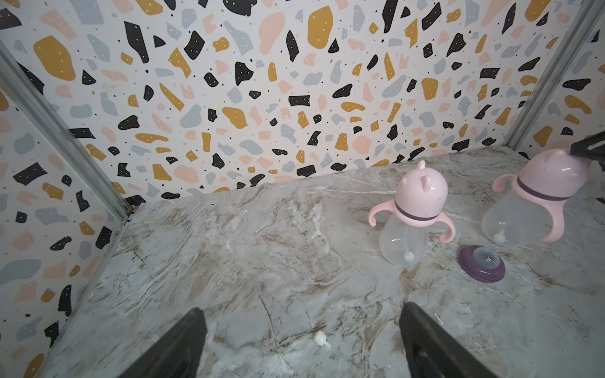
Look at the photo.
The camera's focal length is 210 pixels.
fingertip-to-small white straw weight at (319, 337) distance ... 10.7 inches
